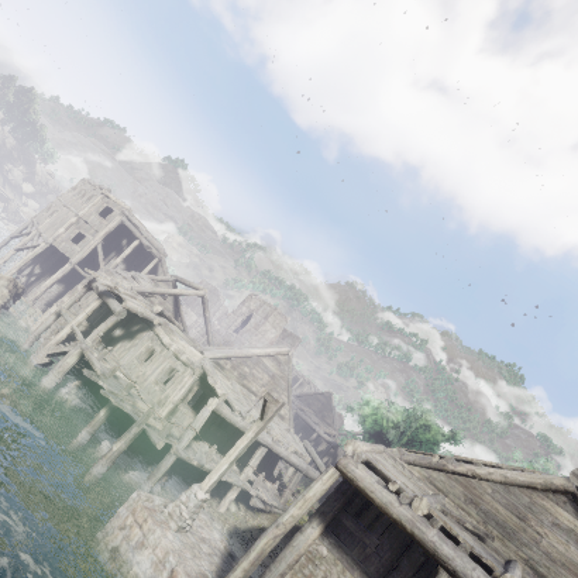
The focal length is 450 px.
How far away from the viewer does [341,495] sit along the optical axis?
1367 cm

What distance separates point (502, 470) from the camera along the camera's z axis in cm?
1267

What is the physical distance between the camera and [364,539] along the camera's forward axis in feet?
42.6

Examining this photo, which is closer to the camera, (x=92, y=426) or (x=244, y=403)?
(x=92, y=426)

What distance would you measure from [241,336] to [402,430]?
1636 cm

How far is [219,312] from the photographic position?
240 feet

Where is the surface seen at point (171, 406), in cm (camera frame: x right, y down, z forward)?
(-511, 511, 1953)

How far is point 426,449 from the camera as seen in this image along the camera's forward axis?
34.4 meters

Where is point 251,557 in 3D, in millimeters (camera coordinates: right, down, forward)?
(-974, 6945, 11709)

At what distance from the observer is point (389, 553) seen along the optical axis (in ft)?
41.6

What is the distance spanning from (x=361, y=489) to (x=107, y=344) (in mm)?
17475

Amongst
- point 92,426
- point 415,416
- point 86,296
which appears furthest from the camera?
point 415,416

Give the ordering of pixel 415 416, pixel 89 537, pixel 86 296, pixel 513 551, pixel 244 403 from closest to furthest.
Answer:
pixel 513 551
pixel 89 537
pixel 244 403
pixel 86 296
pixel 415 416

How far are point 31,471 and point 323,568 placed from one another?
9.05 metres

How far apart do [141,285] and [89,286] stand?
13.5 ft

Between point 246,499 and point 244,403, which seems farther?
point 246,499

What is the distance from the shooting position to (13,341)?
75.4ft

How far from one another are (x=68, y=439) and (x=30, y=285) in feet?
70.6

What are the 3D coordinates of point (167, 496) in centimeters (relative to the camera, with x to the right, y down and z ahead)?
(-506, 861, 1868)

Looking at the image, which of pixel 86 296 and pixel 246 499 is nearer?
pixel 246 499

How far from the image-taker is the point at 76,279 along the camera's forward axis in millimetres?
36261

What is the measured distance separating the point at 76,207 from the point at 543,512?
3454cm

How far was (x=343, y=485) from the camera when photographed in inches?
544
